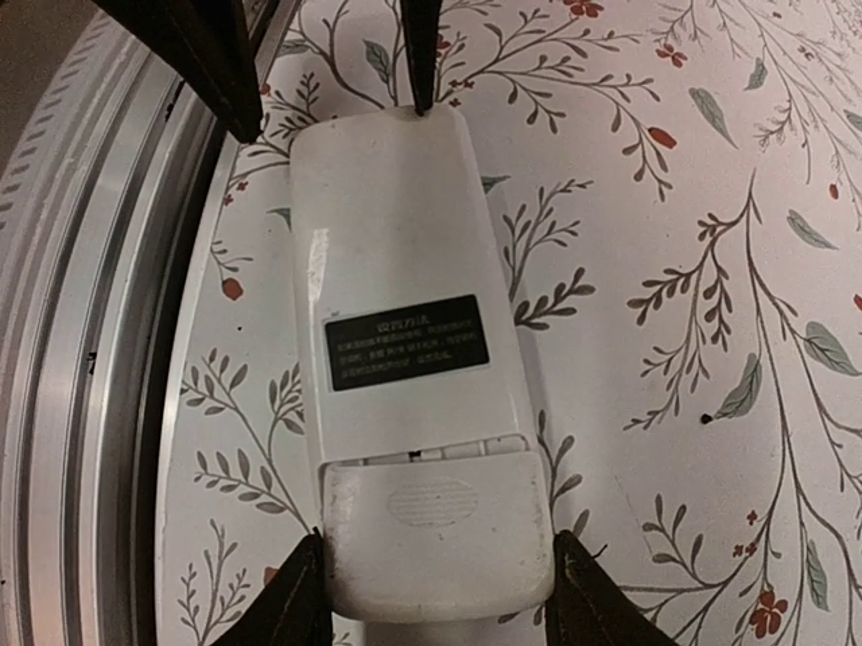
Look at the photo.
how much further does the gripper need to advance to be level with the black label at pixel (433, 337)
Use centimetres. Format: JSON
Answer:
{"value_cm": 3.2}
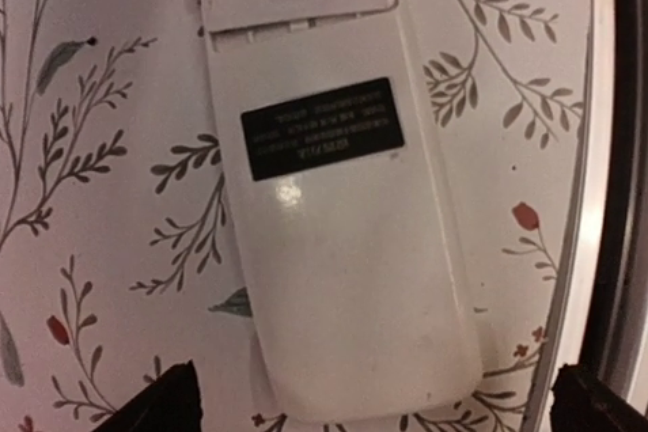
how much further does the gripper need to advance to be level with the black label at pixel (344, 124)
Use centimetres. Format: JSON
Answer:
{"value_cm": 3.8}
